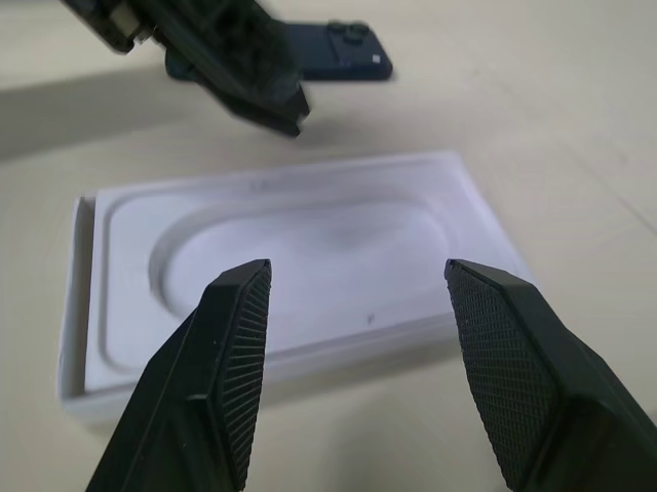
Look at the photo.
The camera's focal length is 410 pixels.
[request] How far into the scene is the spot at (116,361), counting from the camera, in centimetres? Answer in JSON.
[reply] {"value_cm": 13.6}
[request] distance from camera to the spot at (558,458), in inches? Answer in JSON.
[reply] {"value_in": 2.4}
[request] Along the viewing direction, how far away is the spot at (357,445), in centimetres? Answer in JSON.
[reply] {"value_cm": 12.2}
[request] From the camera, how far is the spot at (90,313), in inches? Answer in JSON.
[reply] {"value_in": 5.7}
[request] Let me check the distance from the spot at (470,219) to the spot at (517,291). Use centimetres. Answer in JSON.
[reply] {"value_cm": 13.5}
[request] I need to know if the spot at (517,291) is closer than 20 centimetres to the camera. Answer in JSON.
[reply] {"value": true}
